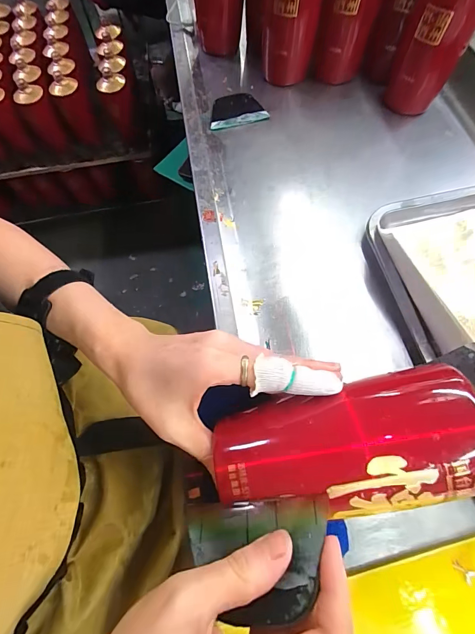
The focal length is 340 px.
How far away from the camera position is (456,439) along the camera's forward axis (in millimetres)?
201

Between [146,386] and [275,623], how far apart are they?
14.9 centimetres

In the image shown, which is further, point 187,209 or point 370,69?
point 187,209

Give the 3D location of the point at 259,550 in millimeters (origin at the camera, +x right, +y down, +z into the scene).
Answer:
(11, 123, 191)

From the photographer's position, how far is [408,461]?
20.4 cm

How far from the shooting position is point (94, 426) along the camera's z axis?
0.32 meters

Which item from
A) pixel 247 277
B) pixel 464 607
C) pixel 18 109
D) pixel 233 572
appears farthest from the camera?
pixel 18 109

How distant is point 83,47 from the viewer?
1.08 metres

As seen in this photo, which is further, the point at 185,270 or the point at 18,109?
the point at 185,270

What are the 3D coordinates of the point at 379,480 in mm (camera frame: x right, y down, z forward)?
(82, 93, 206)

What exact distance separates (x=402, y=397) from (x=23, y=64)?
1188mm

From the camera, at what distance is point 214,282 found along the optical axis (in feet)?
1.29

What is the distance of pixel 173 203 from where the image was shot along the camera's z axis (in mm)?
1110

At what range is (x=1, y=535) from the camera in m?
0.16

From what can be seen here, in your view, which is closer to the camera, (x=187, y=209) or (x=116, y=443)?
(x=116, y=443)

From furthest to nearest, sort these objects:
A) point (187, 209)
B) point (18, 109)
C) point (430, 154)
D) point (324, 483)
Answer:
1. point (187, 209)
2. point (18, 109)
3. point (430, 154)
4. point (324, 483)

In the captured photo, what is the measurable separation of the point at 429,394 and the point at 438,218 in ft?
0.92

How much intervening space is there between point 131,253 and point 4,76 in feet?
1.98

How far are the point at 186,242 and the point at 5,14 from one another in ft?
2.85

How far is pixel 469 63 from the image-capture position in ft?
1.69

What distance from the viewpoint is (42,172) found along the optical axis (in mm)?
991

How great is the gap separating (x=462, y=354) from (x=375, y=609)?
212 millimetres

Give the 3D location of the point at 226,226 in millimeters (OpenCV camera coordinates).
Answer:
(-15, -118, 427)
